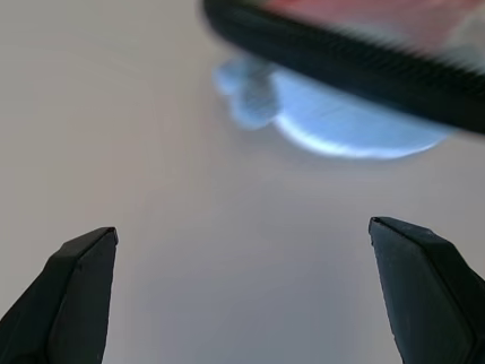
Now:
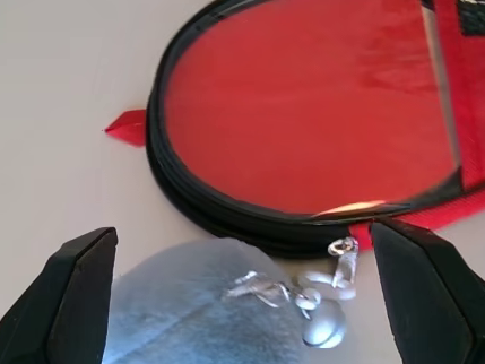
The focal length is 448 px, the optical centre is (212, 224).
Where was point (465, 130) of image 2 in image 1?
out of view
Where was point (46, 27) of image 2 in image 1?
out of view
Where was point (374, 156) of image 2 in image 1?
out of view
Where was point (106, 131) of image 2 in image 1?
out of view
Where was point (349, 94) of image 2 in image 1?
out of view
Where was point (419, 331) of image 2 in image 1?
on the gripper
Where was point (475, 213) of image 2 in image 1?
out of view
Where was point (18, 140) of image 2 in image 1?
out of view
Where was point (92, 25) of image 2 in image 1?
out of view
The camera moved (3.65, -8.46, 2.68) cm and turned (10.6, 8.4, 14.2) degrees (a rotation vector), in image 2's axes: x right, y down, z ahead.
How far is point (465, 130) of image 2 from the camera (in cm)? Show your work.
Same point in image 1: out of view, so can't triangulate
Depth ≈ 21.7 cm
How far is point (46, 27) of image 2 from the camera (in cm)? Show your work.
Same point in image 1: out of view, so can't triangulate
Depth ≈ 32.3 cm
